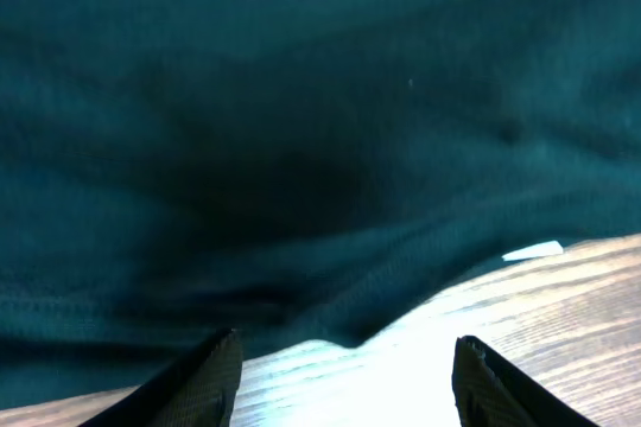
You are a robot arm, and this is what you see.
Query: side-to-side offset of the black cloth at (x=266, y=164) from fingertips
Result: left: 3.4 centimetres
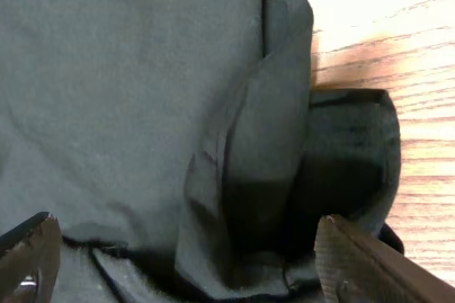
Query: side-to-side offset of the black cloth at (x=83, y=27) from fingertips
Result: left: 6.1 centimetres
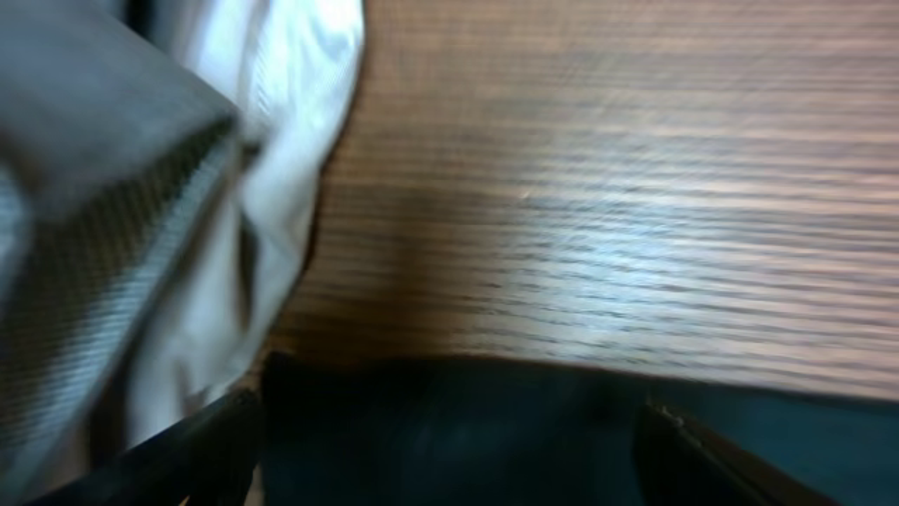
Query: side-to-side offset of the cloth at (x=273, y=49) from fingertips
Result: left: 4.0 centimetres
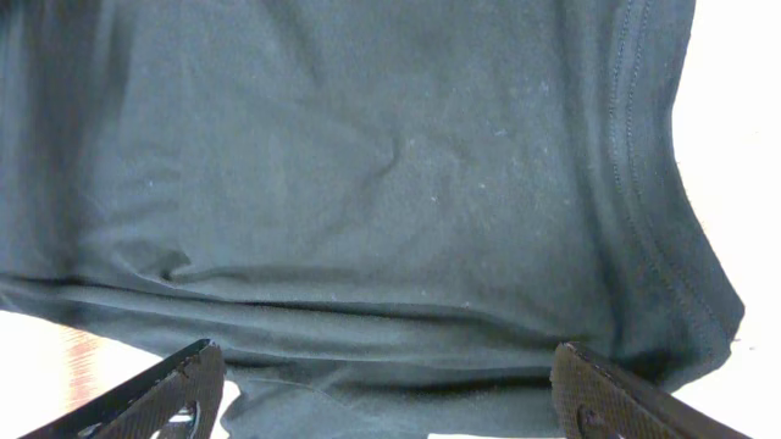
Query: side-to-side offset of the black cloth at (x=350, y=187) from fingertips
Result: left: 2.4 centimetres
